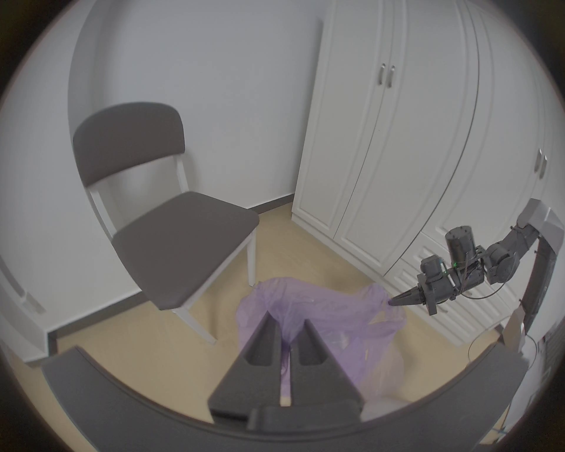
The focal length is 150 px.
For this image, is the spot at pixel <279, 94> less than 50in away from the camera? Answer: yes
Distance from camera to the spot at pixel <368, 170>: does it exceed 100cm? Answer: no
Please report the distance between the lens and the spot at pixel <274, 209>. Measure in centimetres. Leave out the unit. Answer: 135.6
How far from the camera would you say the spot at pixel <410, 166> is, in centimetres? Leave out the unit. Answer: 51.8
